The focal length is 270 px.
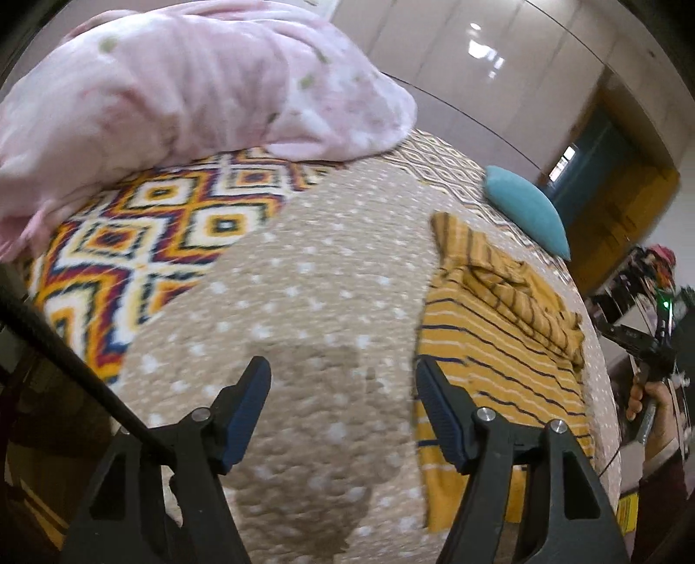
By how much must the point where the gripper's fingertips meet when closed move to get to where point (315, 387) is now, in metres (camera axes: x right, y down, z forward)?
(-0.022, 0.039, 0.064)

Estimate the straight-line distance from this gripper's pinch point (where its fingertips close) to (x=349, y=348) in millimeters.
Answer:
106

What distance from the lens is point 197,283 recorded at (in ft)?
0.70

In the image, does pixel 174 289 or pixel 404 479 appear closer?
pixel 404 479

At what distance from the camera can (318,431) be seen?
16.9cm

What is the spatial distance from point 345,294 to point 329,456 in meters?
0.16

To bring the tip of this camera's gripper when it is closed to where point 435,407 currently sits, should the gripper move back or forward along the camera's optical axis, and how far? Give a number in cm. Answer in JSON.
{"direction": "back", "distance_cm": 4.2}

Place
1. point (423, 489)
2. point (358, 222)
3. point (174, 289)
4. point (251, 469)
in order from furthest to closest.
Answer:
1. point (358, 222)
2. point (174, 289)
3. point (423, 489)
4. point (251, 469)

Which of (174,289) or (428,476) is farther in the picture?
(174,289)

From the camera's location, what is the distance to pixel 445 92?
1501 mm

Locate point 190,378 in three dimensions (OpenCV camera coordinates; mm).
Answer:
(-108, 62, 157)

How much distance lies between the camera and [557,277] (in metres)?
0.65

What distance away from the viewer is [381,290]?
0.987ft

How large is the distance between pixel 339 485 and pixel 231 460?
0.13 meters

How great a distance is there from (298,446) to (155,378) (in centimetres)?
11.0

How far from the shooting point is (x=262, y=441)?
5.97 inches

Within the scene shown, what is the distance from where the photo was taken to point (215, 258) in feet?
0.83

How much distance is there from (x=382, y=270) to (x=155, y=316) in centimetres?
25.1

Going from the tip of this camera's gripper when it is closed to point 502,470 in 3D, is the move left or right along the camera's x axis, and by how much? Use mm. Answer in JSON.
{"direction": "right", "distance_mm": 42}

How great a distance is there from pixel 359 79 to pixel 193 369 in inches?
22.43

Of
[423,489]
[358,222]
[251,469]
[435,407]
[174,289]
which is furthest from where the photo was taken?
[358,222]

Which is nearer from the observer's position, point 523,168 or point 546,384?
point 546,384

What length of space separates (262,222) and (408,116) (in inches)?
28.23

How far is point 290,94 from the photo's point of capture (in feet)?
1.10

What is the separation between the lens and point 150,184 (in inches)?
11.23

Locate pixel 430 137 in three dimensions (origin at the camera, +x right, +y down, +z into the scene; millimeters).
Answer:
(441, -786, 1159)

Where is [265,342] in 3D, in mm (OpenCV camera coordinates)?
(-63, 42, 205)
